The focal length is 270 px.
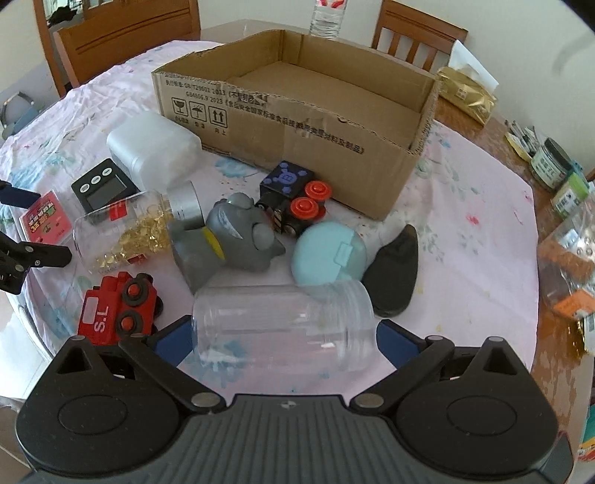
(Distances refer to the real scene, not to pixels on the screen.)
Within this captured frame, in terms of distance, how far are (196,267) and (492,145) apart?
49.8 cm

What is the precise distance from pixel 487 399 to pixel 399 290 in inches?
5.50

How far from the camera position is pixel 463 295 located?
0.199 m

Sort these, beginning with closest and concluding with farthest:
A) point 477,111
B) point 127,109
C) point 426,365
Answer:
point 426,365, point 127,109, point 477,111

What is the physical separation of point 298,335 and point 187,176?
0.182 m

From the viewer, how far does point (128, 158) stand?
19.2 cm

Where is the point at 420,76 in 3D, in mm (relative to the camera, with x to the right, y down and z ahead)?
(180, -245, 289)

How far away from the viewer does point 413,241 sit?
0.207 meters

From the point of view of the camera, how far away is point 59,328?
148mm

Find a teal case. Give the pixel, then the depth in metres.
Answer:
(329, 253), 0.181 metres

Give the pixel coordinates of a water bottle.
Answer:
(327, 18)

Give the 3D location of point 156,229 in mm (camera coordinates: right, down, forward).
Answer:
(-86, -17, 167)

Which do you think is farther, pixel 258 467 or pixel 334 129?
pixel 334 129

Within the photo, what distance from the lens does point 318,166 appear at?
8.17 inches

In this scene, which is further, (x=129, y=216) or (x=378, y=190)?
(x=378, y=190)

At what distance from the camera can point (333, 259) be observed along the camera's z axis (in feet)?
0.586

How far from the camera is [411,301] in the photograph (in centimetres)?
19.2

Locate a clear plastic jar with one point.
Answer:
(282, 324)

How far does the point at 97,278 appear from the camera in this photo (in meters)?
0.175

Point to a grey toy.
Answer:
(231, 238)

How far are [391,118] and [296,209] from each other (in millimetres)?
223
